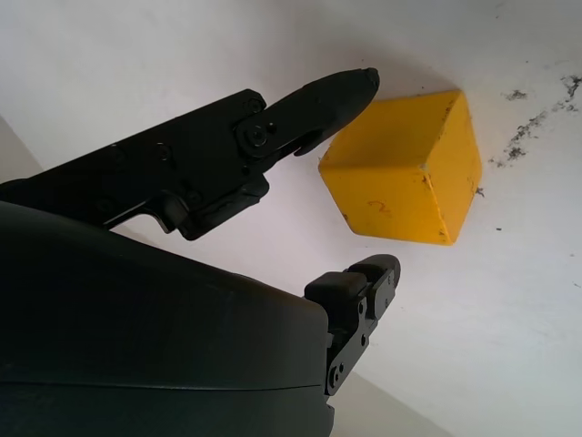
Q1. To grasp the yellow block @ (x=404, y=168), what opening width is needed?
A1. Approximately 72 mm

